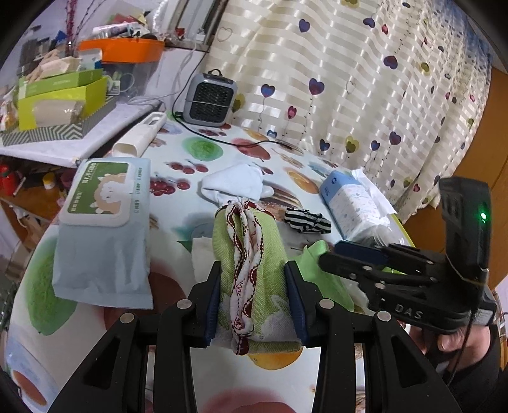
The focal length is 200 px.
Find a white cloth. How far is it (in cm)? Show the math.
Pixel: (240, 181)
Opposite edges: (201, 189), (262, 180)
Span in pixels = sqrt((262 - 201)**2 + (189 - 180)**2) = 62 px
Actual span ~ 8.2 cm
Depth = focal length * actual span / span in pixels = 200 * 8.2 / 62 = 26.5 cm
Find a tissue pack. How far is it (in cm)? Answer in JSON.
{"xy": [101, 266], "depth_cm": 10.7}
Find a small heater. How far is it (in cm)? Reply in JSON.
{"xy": [210, 95], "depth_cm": 39.0}
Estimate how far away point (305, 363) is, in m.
0.15
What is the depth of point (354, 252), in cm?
18.4
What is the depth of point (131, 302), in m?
0.11
